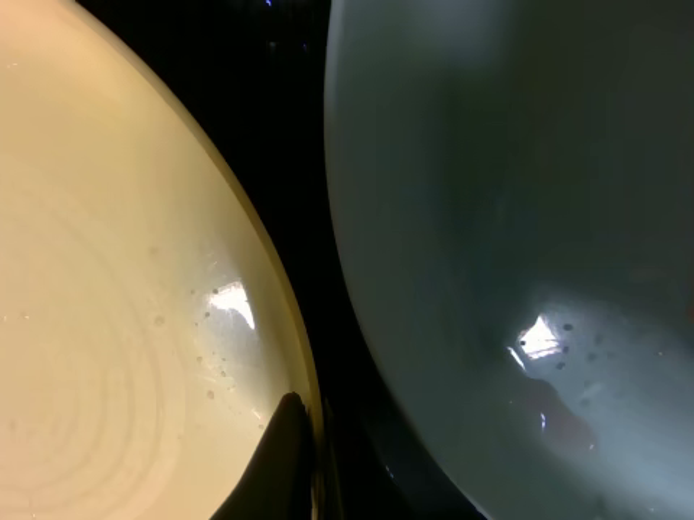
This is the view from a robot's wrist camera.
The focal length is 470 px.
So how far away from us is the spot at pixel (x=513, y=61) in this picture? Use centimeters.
Approx. 7.9 cm.
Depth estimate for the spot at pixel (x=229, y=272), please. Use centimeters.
Approx. 9.0 cm.
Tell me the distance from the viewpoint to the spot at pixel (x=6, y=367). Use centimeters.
Approx. 10.2 cm.
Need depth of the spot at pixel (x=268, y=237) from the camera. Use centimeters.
Approx. 8.8 cm.
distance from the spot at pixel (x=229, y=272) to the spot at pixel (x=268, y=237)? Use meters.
Approx. 0.010 m.
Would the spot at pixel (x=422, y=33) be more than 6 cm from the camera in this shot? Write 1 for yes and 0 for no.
1
